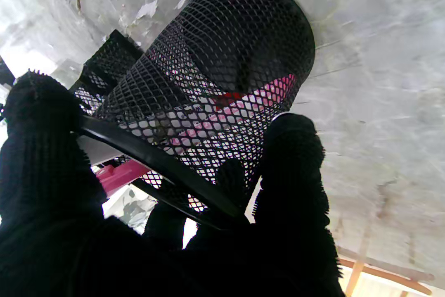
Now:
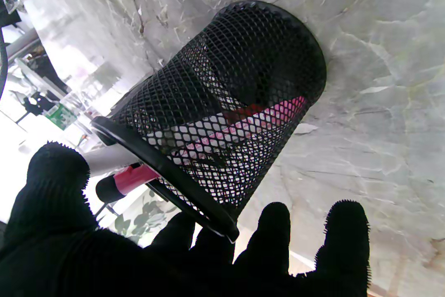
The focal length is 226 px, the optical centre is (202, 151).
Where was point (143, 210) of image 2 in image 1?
[124, 212]
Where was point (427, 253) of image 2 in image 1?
[378, 202]
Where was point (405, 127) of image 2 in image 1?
[328, 67]
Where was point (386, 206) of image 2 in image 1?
[333, 159]
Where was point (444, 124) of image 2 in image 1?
[358, 56]
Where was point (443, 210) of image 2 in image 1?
[379, 152]
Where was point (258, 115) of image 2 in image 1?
moved
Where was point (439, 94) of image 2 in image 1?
[347, 22]
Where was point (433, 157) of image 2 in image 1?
[358, 94]
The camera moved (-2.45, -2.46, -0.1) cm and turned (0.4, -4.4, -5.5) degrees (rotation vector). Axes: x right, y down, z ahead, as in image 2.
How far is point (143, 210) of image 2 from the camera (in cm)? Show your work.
Same point in image 1: (124, 212)
Lens distortion: small
Without the rotation = (124, 212) rotated by (-0.4, 4.4, 5.5) degrees = (137, 205)
Disparity in x = 137 - 143 = -6 px, too small to triangulate
Depth ≈ 107.5 cm
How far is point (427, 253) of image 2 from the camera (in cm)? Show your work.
Same point in image 1: (378, 202)
Lens distortion: too large to triangulate
Depth ≈ 18.6 cm
